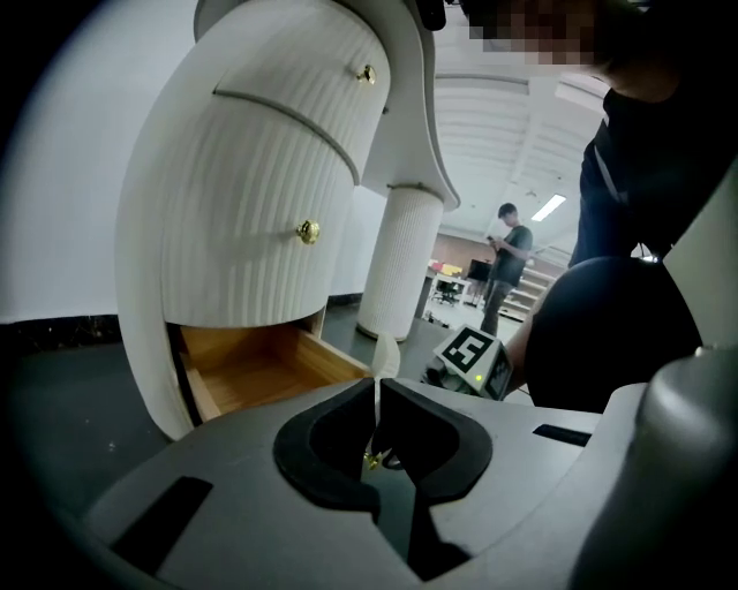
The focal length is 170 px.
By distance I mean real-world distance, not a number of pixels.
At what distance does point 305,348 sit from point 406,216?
679 mm

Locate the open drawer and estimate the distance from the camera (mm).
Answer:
(260, 369), 333 mm

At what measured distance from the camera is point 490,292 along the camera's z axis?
1527mm

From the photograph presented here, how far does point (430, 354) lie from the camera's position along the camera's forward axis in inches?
32.80

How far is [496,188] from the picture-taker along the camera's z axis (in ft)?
9.370

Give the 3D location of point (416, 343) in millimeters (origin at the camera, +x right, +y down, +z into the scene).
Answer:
(245, 271, 920)

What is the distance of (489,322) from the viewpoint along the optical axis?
1.446m

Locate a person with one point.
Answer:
(505,259)

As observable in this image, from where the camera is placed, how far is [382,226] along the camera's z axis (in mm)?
820

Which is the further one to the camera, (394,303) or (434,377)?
(394,303)

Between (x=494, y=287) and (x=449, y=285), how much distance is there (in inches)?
114.92

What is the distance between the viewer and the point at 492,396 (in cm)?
15.6

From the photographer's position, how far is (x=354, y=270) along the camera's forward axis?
123.8 cm

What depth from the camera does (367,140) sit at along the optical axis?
22.6 cm

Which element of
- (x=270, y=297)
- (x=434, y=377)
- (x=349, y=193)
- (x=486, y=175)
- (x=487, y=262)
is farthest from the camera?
(x=487, y=262)

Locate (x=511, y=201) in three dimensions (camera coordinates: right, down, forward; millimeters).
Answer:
(3098, -2091, 2988)

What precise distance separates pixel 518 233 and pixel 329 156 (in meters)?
2.051

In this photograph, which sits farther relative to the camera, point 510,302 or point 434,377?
point 510,302

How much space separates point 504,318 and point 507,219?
14.068 feet
